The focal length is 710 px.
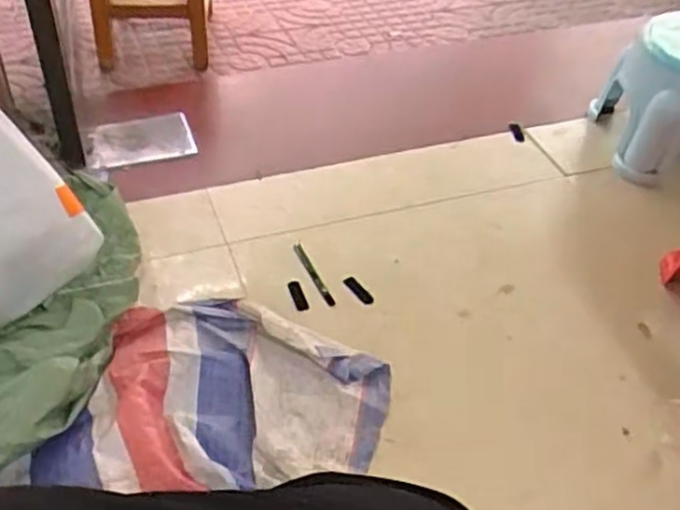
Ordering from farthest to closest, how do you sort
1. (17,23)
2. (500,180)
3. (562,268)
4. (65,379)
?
(17,23) → (500,180) → (562,268) → (65,379)

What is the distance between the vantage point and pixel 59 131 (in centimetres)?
110.8

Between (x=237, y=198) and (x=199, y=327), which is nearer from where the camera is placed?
(x=199, y=327)

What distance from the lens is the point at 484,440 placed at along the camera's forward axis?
0.845m

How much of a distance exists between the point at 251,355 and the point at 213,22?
2.888 ft

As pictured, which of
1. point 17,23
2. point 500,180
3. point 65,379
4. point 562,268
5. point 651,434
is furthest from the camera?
point 17,23

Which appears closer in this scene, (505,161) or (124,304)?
(124,304)

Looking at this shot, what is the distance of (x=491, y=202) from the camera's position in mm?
1186

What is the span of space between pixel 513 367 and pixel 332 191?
1.305 feet

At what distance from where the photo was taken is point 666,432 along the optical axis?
870mm

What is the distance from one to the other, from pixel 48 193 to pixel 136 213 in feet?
0.736

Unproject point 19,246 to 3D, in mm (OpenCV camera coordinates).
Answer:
(-374, -10, 817)

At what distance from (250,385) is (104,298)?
0.225m

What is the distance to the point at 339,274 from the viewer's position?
3.356 ft

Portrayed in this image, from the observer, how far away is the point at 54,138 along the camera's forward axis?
1.125 meters

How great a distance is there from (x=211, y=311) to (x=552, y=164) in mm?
666

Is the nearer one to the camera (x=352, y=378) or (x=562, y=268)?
(x=352, y=378)

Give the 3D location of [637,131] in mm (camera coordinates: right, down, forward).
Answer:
(515, -213, 1263)

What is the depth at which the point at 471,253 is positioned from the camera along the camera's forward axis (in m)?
1.070

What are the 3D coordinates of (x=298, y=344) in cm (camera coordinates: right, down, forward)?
(-5.4, 11.4, 89.9)

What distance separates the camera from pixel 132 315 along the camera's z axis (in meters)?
0.914

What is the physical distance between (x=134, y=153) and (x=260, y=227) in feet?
0.861

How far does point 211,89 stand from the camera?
130.0 cm
